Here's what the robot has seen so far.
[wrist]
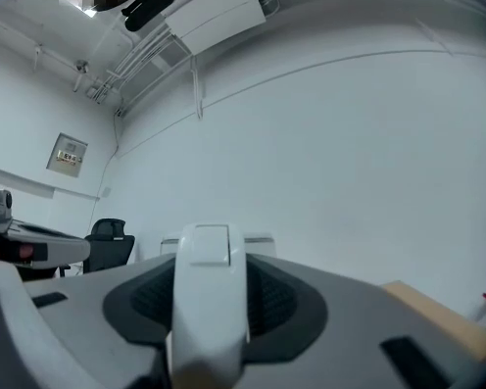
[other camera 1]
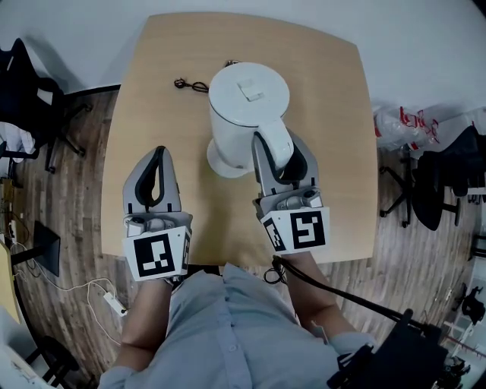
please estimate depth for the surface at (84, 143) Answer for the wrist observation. About 119.3cm.
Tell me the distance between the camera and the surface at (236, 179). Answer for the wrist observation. Looks like 84.0cm.
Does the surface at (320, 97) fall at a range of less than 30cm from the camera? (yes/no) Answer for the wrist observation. no
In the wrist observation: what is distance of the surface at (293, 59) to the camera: Roughly 84.1cm.
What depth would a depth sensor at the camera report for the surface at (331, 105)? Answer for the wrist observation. Estimated at 70.1cm.
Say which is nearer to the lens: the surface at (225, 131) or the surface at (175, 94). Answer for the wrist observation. That would be the surface at (225, 131).
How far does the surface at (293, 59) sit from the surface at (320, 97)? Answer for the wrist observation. About 44.9cm, straight-line.
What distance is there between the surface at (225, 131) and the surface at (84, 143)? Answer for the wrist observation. It comes to 195.5cm.
